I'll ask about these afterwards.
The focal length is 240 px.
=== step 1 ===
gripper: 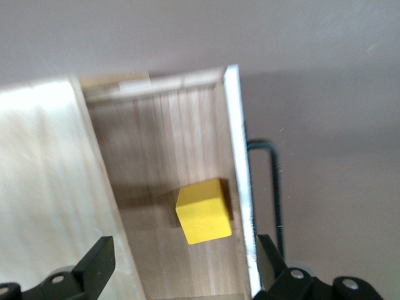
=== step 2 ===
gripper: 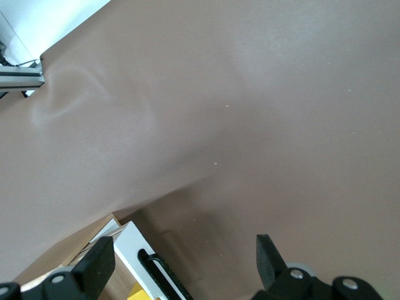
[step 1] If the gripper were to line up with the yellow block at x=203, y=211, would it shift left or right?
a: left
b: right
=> b
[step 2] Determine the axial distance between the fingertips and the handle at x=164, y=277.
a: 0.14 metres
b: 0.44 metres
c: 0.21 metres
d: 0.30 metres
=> d
